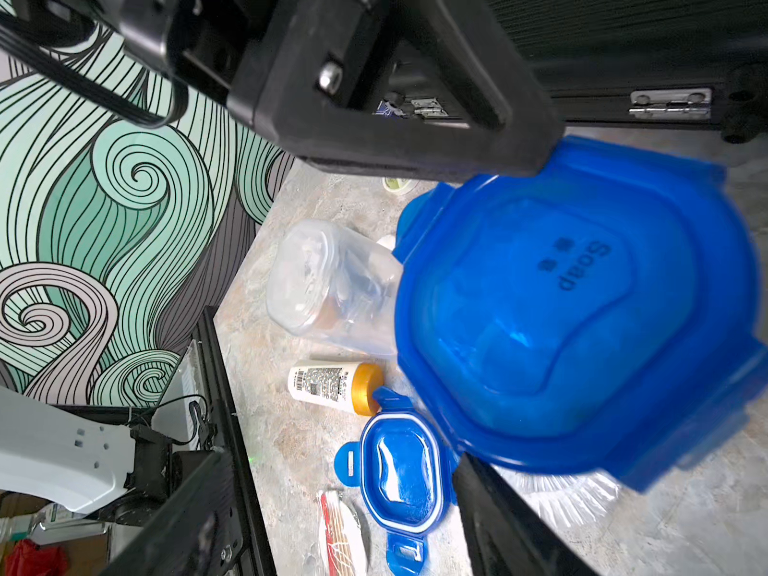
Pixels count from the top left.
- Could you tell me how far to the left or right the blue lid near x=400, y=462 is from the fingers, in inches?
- Right by 1.9 inches.
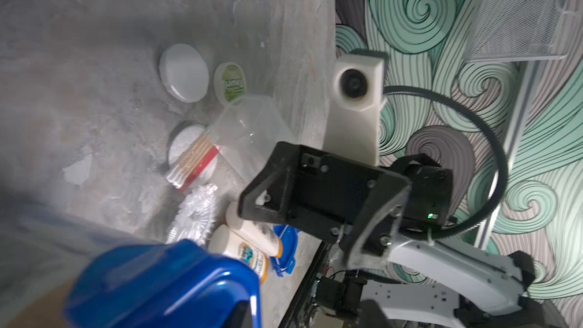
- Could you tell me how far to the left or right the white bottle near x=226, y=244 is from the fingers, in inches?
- Left by 3.4 inches.
